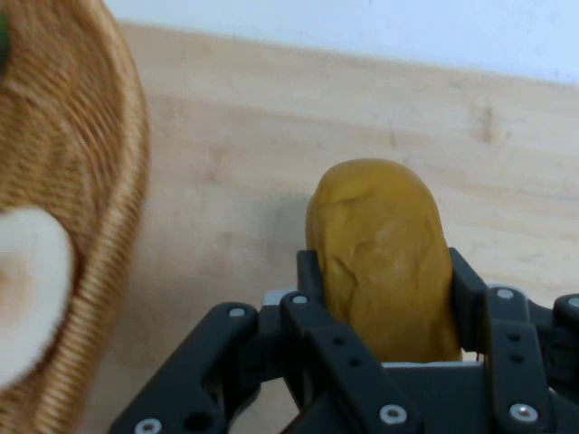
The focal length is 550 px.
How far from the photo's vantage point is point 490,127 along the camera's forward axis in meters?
0.292

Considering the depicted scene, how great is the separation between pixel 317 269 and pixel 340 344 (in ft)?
0.183

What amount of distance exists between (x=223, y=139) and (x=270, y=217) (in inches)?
1.99

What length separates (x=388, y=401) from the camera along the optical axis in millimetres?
96

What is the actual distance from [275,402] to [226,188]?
10.7cm

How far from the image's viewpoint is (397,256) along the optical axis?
0.166 m

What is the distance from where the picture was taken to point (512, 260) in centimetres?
26.7

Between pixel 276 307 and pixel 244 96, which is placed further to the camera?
pixel 244 96

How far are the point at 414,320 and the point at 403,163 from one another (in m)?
0.138

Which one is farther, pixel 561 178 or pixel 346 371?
pixel 561 178

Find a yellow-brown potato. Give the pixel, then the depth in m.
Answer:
[375,209], 0.175 m

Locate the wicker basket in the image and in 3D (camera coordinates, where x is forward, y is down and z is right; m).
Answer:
[90, 180], at (0.276, -0.018, -0.100)

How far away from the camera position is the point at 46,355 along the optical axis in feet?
0.692

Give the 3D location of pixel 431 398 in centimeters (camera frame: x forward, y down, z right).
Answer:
(10.8, 3.6, 2.8)

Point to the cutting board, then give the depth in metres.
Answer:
(271, 136), 0.291 metres

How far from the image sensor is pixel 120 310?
0.261 meters

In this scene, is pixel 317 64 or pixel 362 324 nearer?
pixel 362 324

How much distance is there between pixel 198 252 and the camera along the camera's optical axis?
0.885 feet

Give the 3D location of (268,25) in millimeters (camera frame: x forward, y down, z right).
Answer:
(316, -110, -12)

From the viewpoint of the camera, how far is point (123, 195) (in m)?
0.202
